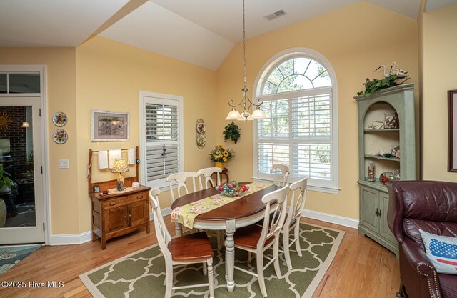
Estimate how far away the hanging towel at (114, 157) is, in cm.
360.1
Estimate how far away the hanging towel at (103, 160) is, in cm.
352.5
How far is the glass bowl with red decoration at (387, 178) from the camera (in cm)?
325.4
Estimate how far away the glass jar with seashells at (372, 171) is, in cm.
349.4
